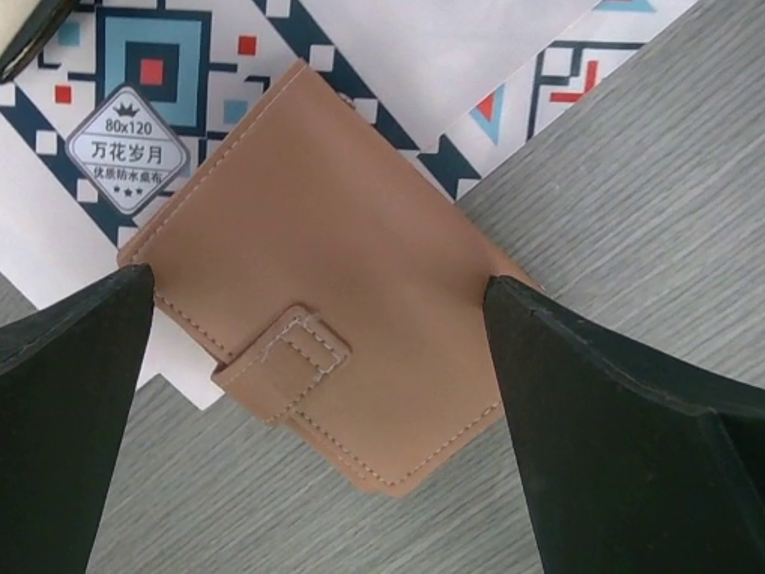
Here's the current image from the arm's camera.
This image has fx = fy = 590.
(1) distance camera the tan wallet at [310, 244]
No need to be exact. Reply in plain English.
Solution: The picture puts the tan wallet at [310, 244] at a depth of 148 mm.
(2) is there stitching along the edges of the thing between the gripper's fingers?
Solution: yes, there's a line of stitching along its edges.
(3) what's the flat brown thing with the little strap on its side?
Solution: a wallet
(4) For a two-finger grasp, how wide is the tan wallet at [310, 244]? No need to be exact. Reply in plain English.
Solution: The real width of the tan wallet at [310, 244] is roughly 100 mm.
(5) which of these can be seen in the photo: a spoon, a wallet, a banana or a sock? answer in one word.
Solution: wallet
